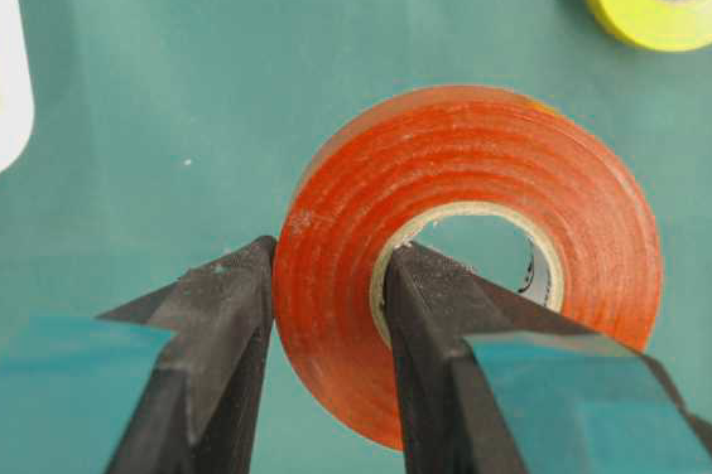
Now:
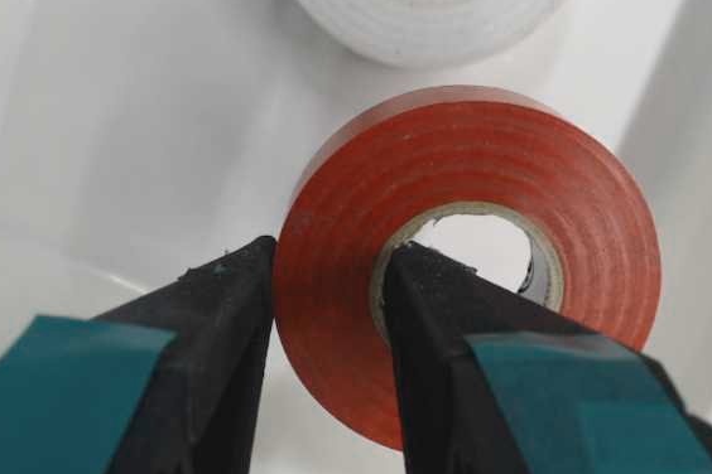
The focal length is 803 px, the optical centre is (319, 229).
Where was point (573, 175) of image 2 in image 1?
moved
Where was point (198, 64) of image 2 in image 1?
out of view
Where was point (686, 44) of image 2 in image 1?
out of view
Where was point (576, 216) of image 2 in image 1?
moved
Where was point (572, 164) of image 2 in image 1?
moved
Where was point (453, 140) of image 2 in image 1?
moved
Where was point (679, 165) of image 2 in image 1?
out of view
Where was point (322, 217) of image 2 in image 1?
moved
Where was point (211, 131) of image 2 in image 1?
out of view
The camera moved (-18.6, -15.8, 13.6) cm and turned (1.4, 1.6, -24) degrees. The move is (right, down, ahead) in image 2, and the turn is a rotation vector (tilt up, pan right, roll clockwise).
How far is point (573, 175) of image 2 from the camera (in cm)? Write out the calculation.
Same point in image 1: it moved, so can't triangulate
Depth by eye: about 13.1 cm
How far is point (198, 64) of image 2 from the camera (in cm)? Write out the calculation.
Same point in image 1: out of view, so can't triangulate
Depth by eye: about 21.1 cm
